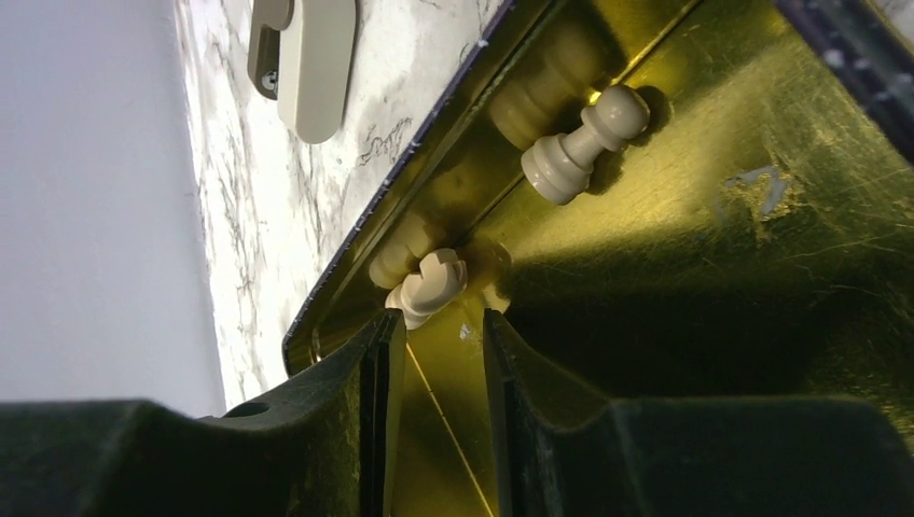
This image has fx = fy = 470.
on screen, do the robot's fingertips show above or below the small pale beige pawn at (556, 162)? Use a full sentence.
The robot's fingertips appear below the small pale beige pawn at (556, 162) in the 2D image.
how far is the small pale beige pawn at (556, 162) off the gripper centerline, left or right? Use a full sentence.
Measured left/right from the fingertips, the small pale beige pawn at (556, 162) sits 2.7cm to the right.
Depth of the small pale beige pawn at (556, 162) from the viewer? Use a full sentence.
The camera is separated from the small pale beige pawn at (556, 162) by 10.4cm.
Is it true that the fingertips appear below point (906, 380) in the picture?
No.
